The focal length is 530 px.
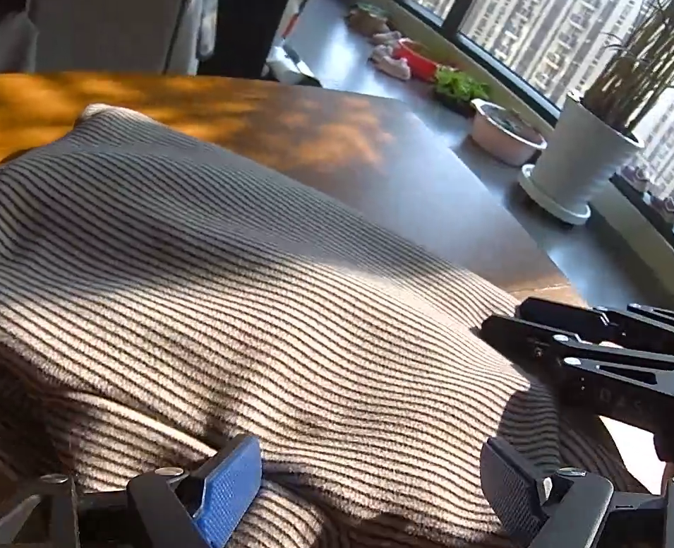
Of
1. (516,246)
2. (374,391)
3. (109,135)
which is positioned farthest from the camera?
(516,246)

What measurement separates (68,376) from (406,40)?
112.08 inches

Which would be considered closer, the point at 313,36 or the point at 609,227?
the point at 609,227

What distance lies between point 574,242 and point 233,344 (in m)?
1.762

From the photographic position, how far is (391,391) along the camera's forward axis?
18.0cm

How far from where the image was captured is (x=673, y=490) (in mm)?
77

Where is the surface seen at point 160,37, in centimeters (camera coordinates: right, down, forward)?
(-26.4, -35.5, 70.0)

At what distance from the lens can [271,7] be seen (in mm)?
1246

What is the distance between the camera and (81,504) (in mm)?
83

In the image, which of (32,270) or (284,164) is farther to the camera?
(284,164)

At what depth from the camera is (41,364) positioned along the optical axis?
13.8 centimetres

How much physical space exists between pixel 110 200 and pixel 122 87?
0.706ft

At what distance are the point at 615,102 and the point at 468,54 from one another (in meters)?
1.164

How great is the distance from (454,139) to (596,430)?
1958 mm

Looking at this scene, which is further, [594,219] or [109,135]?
[594,219]

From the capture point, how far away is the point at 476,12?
8.468ft

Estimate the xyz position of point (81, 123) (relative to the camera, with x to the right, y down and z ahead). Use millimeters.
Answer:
(-132, -79, 243)

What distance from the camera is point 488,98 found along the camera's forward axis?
7.656ft

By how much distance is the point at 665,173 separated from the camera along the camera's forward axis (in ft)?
5.816

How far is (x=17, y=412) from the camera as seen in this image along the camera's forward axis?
14.8 centimetres

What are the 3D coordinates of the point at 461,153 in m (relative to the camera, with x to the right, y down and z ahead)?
(0.471, -0.466, 1.948)

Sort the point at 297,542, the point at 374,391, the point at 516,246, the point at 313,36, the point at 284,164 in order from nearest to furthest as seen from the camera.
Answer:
1. the point at 297,542
2. the point at 374,391
3. the point at 284,164
4. the point at 516,246
5. the point at 313,36

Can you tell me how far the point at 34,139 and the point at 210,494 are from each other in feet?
0.881
